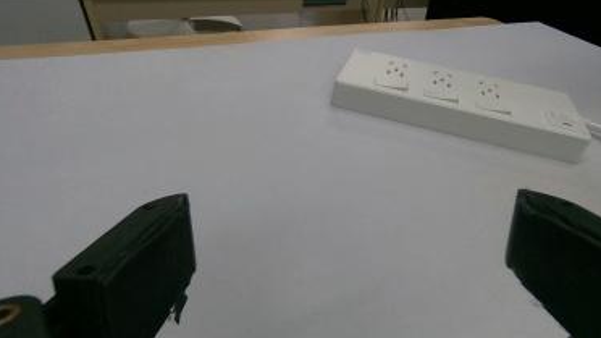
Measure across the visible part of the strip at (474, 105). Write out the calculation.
True size ≈ 21.2 cm
Endpoints: (339, 73), (589, 133)
Size in the image = √((589 − 339)² + (133 − 73)²) = 257 px
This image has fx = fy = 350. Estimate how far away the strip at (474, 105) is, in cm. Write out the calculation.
Depth = focal length × true size / size in the image = 350 × 21.2 / 257 = 28.9 cm
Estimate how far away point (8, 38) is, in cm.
113.3
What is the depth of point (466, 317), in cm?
17.6
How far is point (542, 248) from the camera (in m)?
0.08
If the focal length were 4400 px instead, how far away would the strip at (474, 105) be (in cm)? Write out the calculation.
Depth = focal length × true size / size in the image = 4400 × 21.2 / 257 = 363.0 cm
